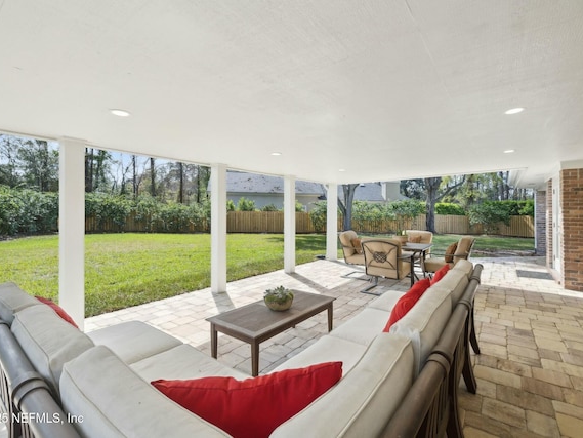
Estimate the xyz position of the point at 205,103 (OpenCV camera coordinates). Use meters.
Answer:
(-0.67, -0.90, 2.28)

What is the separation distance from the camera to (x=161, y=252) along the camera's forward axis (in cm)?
928

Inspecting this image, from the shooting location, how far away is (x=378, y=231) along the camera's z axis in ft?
48.7

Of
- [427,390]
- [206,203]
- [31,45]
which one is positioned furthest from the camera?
[206,203]

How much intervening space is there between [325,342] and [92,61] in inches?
90.5

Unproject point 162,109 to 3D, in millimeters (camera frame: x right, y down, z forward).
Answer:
(-1048, -890, 2388)

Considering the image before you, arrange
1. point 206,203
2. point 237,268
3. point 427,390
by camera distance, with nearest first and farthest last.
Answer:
1. point 427,390
2. point 237,268
3. point 206,203

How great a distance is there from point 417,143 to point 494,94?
151 cm

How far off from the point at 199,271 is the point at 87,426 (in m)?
6.80

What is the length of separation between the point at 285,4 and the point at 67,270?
3.55 m

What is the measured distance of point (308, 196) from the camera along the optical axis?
1938 centimetres

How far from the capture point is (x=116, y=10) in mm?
1237

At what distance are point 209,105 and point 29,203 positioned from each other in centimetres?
966

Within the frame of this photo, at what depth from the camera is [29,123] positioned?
270cm

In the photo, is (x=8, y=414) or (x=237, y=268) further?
(x=237, y=268)

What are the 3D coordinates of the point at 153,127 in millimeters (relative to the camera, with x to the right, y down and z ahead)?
(-1360, -897, 2896)

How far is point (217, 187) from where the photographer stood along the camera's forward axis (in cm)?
514

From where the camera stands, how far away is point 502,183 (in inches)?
871

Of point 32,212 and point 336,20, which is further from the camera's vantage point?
point 32,212

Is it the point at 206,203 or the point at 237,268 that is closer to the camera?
the point at 237,268

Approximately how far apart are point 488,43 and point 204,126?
92.5 inches

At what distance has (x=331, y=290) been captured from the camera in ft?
17.5

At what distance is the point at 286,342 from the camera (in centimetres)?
324
